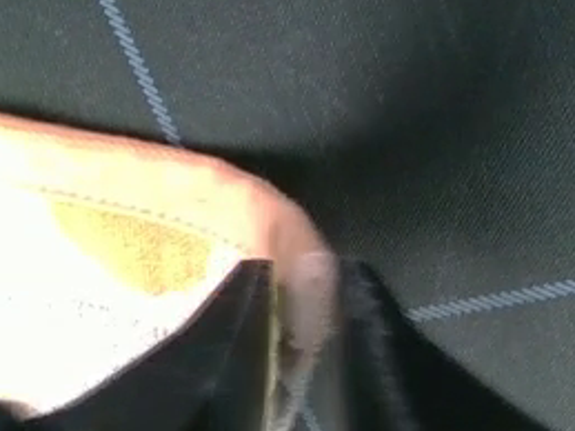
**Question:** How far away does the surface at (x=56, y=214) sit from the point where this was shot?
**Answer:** around 7.3in

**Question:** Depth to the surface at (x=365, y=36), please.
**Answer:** around 5.7in

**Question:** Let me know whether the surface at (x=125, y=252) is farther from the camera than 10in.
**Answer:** no

